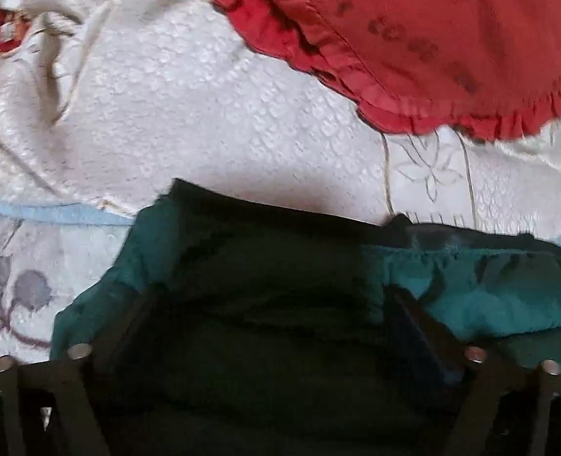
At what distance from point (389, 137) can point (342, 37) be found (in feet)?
0.305

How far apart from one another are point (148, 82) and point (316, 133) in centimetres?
14.0

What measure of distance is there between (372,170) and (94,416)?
225 mm

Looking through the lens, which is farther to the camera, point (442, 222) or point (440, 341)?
point (442, 222)

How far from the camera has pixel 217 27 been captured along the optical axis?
20.2 centimetres

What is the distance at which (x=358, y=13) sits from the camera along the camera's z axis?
16.3cm

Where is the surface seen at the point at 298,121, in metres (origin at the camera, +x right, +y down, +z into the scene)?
(0.014, -0.081, 0.217)

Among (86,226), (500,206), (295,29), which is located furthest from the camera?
(500,206)

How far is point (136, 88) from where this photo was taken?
0.198m

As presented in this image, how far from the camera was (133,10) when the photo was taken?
0.177 meters

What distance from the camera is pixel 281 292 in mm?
132

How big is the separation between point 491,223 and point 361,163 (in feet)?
0.488

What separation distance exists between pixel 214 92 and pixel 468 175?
0.237 m

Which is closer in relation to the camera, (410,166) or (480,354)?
(480,354)

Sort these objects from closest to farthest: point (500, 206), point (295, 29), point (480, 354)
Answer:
1. point (480, 354)
2. point (295, 29)
3. point (500, 206)

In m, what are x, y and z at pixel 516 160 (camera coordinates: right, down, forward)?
(0.285, -0.077, 0.272)

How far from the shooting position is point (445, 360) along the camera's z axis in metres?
0.067

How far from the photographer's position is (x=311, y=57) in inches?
8.23

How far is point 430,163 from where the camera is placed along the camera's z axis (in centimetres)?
23.3

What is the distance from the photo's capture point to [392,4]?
0.496ft

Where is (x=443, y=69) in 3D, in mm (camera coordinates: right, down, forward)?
(130, -125, 189)

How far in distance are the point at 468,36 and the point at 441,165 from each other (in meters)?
0.117
